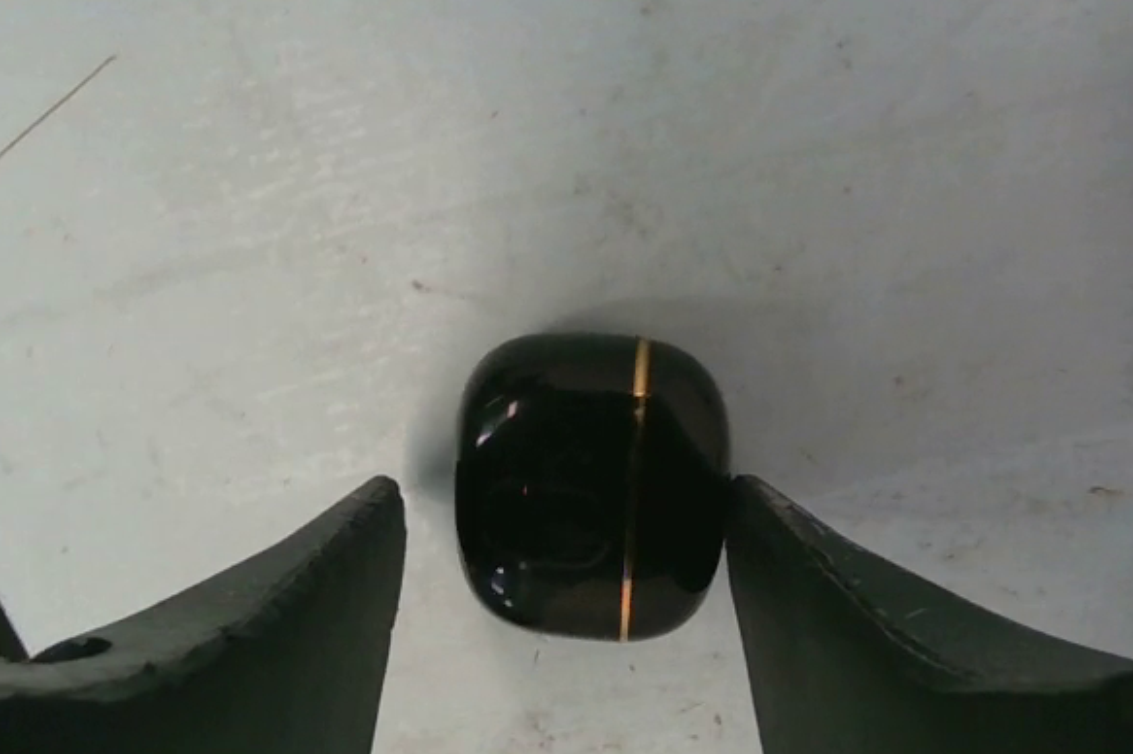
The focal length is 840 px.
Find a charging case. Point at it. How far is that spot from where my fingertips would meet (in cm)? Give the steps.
Where the fingertips would meet: at (560, 492), depth ≈ 14.9 cm
Charging case: at (591, 488), depth ≈ 13.0 cm
Forward = object depth − fingertip depth = 13.0 − 14.9 = -1.9 cm
Right of the fingertips ≈ 0.5 cm
Down from the fingertips ≈ -0.3 cm
Straight-line distance = √(forward² + right² + down²) = √((-1.9)² + 0.5² + (-0.3)²) = 2.0 cm
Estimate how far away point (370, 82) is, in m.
0.131
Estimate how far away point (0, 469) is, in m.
0.165
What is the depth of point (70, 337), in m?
0.152
